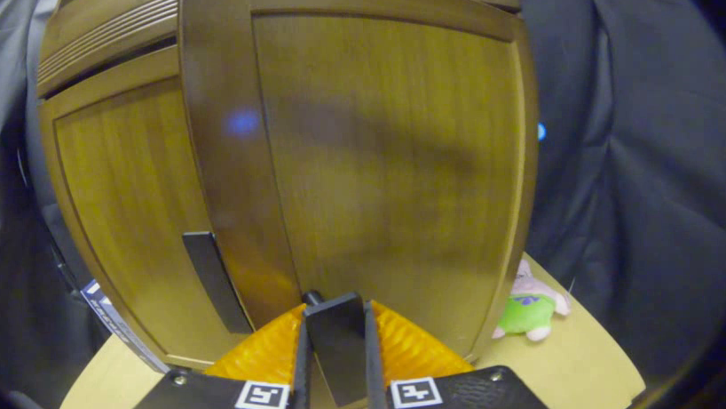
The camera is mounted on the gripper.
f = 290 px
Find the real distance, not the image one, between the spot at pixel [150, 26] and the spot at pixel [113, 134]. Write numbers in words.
twelve centimetres

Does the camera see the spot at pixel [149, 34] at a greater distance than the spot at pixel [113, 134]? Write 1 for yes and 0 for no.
0

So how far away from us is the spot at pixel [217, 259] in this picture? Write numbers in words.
twenty-two centimetres

